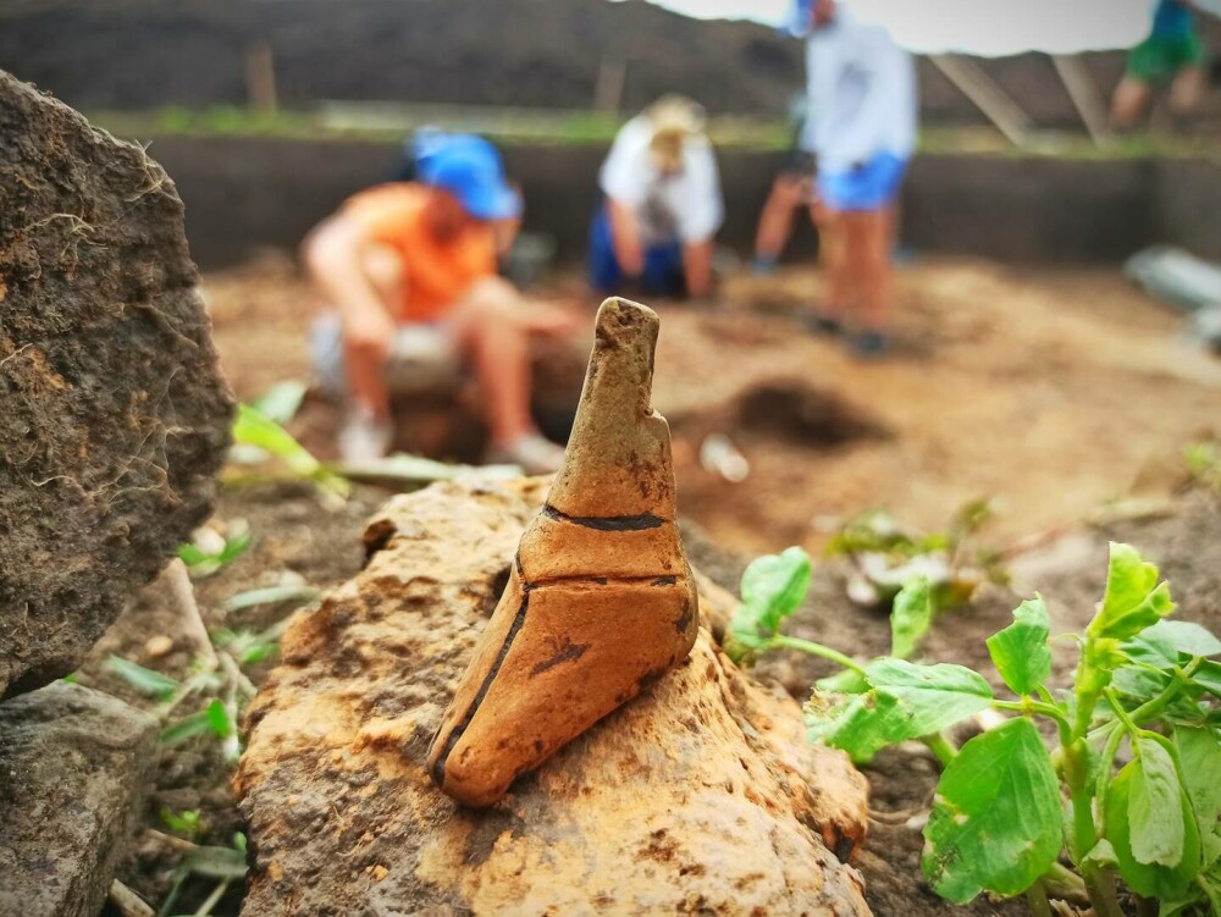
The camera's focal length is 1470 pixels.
viewer distance to the white sneaker seen at [528, 454] ... 4.3 m
depth of the blue baseball cap seen at [470, 176] ... 4.3 m
distance camera to the spot at [172, 694] ... 2.6 m
point-to-point distance the blue baseball cap seen at [470, 176]–the spot at [850, 67] ... 1.8 m
the spot at [647, 786] distance from lens ... 2.2 m
